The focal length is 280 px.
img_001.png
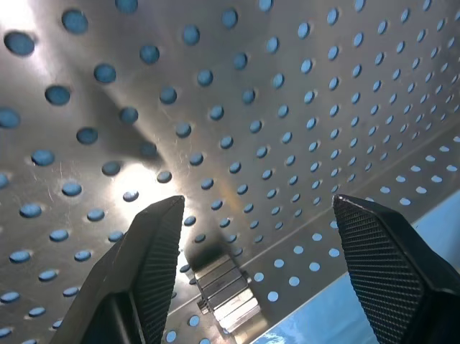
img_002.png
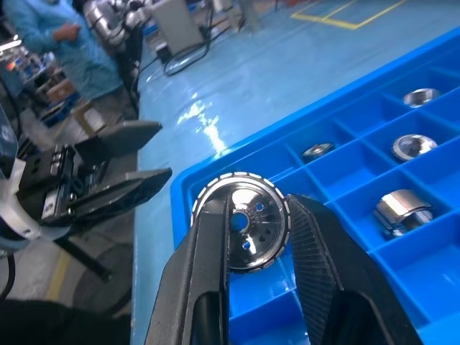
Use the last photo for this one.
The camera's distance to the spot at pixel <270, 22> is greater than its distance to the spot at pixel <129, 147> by 0.557 m.
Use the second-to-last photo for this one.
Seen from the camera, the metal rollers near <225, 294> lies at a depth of 0.146 m.
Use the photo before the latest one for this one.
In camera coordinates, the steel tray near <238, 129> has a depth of 0.139 m.
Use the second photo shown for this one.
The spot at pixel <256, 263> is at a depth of 0.104 m.
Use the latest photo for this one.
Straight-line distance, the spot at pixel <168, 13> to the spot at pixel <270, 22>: 0.297 m.
